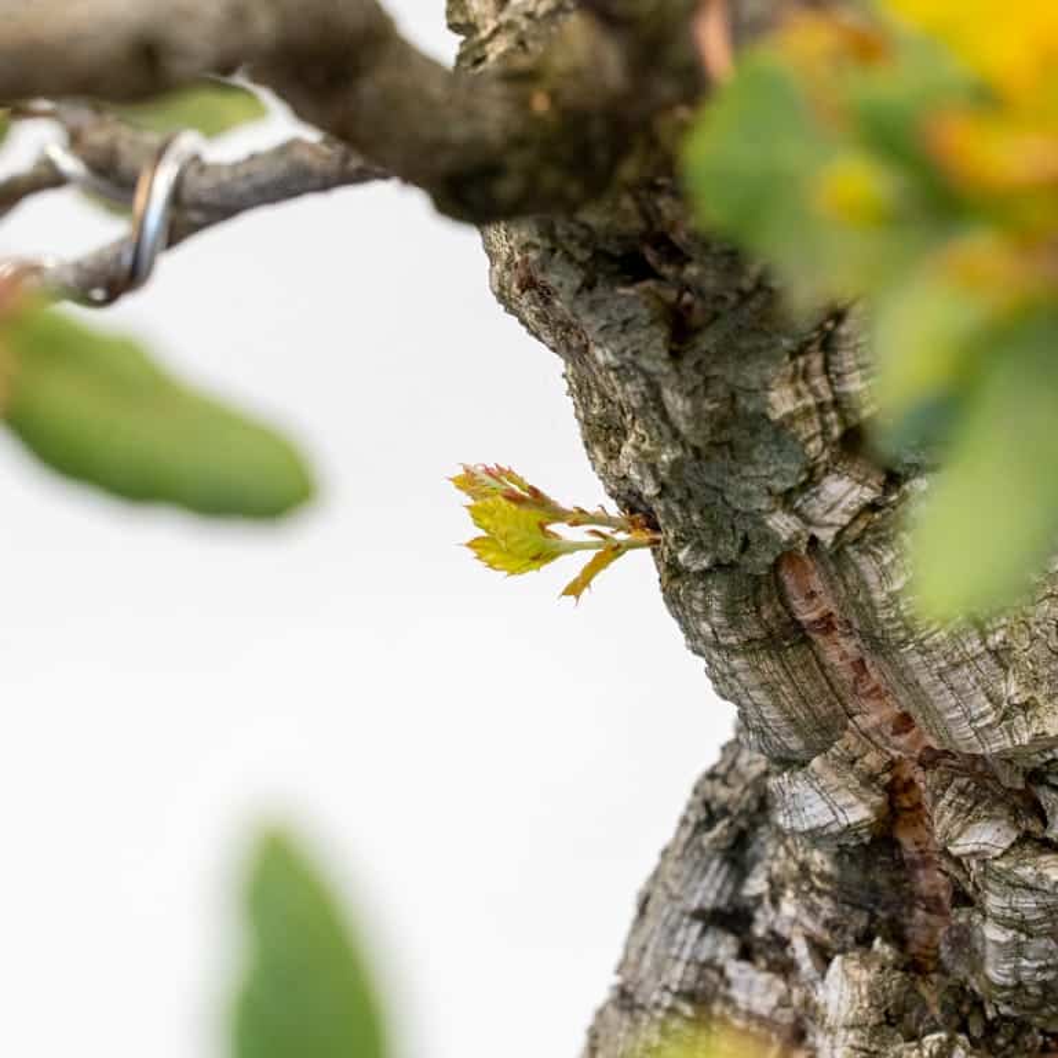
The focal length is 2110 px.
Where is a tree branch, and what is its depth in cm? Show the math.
Position in the image: (205, 197)
Edges: (40, 274), (349, 150)
Size in the image = √((349 − 40)² + (274 − 150)²) = 333 px
True size ≈ 3.3 cm
Depth = focal length × true size ÷ size in the image = 2110 × 3.3 ÷ 333 = 20.9 cm
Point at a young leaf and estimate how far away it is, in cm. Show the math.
Position in the image: (196, 109)
Edges: (109, 108), (263, 104)
Size in the image = √((263 − 109)² + (108 − 104)²) = 154 px
True size ≈ 1.7 cm
Depth = focal length × true size ÷ size in the image = 2110 × 1.7 ÷ 154 = 23.3 cm
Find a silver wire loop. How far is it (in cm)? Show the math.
Position in the image: (157, 205)
Edges: (126, 292), (185, 130)
Size in the image = √((185 − 126)² + (292 − 130)²) = 172 px
True size ≈ 1.7 cm
Depth = focal length × true size ÷ size in the image = 2110 × 1.7 ÷ 172 = 20.9 cm
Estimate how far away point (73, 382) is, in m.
0.16
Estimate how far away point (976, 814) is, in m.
0.31
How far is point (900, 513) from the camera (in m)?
0.27
